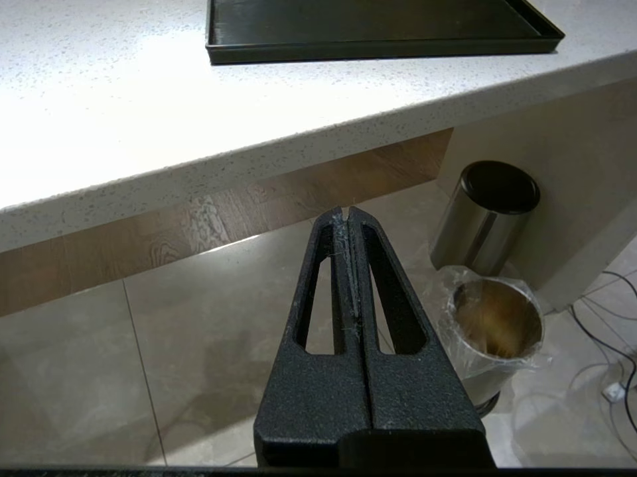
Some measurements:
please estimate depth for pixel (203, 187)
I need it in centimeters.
approx. 32 centimeters
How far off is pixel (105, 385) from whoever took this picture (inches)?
approx. 41 inches
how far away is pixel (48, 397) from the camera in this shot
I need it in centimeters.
approx. 100 centimeters
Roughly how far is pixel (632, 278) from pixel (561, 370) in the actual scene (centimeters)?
approx. 45 centimeters
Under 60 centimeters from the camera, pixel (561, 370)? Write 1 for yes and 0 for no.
0
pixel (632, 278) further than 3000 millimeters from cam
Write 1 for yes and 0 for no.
0
